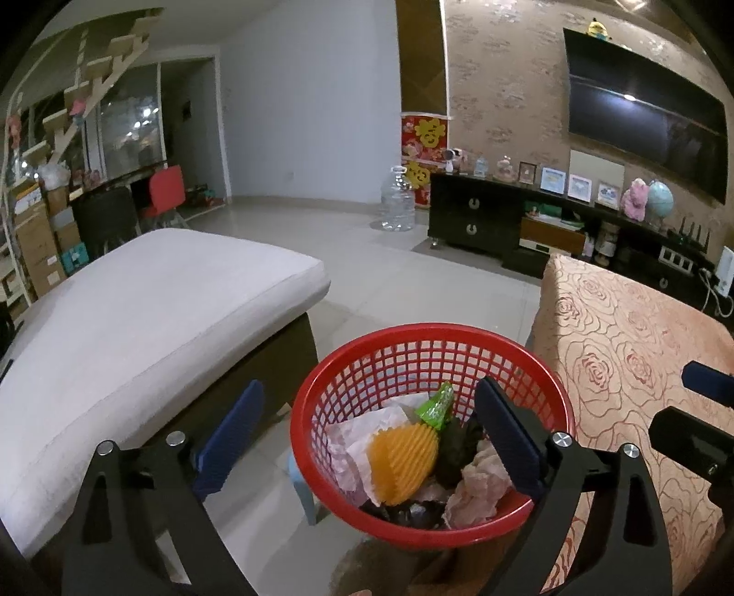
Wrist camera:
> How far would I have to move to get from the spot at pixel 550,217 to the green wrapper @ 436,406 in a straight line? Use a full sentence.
A straight line from the spot at pixel 550,217 to the green wrapper @ 436,406 would be 1.37 m long.
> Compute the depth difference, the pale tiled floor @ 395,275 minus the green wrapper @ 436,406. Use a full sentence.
The depth of the pale tiled floor @ 395,275 exceeds that of the green wrapper @ 436,406 by 1.09 m.
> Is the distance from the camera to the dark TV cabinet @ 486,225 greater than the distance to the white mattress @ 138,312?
Yes.
